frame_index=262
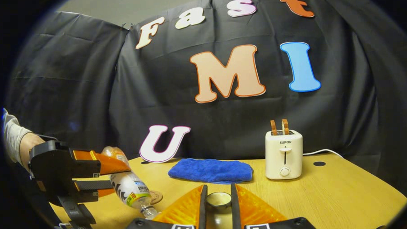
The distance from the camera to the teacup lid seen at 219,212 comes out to 10 cm.
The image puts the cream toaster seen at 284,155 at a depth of 38 cm.
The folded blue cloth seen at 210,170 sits 52 cm from the camera.
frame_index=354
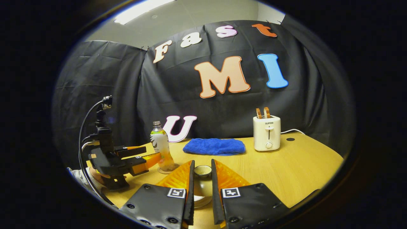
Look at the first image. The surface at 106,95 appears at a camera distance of 104 cm.
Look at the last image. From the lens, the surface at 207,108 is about 79 cm away.
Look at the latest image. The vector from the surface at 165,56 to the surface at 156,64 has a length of 16 cm.
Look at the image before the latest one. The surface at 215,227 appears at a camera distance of 8 cm.
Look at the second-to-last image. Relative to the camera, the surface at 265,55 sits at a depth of 66 cm.
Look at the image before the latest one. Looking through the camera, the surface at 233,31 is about 75 cm away.
